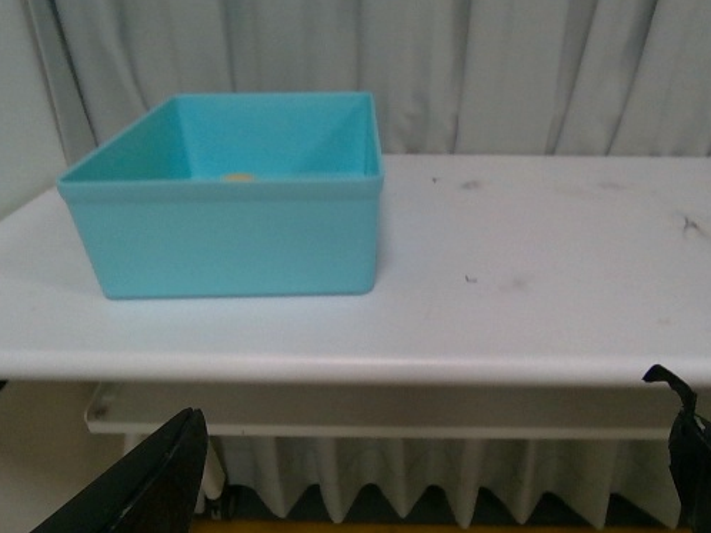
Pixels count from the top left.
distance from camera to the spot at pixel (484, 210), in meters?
0.621 m

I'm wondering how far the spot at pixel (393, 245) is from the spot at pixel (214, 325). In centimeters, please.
19.3 cm

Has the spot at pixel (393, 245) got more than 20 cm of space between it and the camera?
Yes

